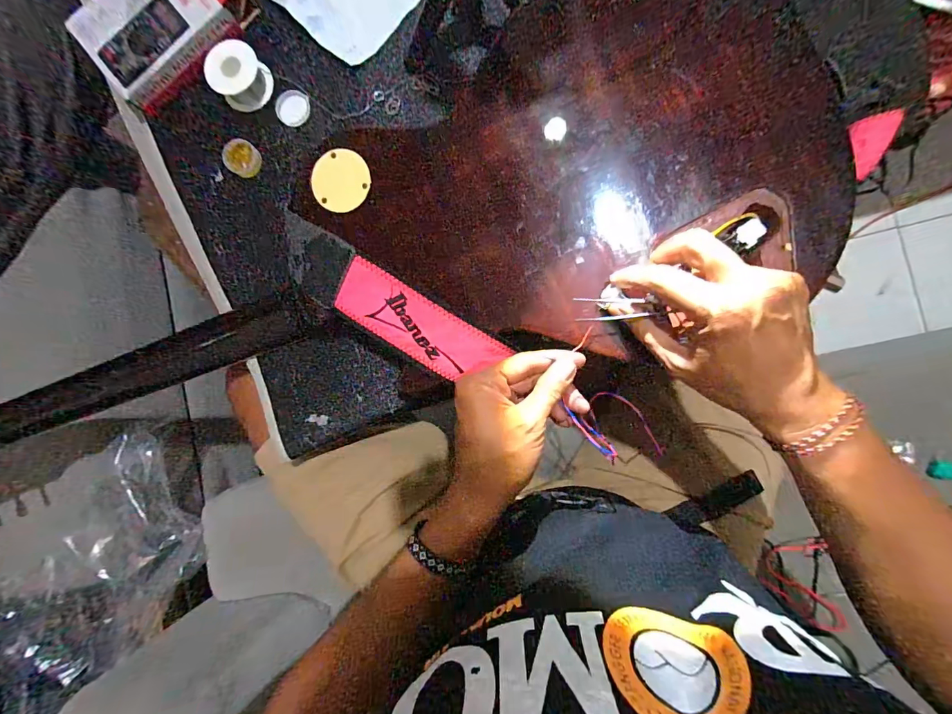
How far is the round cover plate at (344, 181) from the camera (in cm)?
34.7
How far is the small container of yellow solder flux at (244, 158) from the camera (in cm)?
41.0
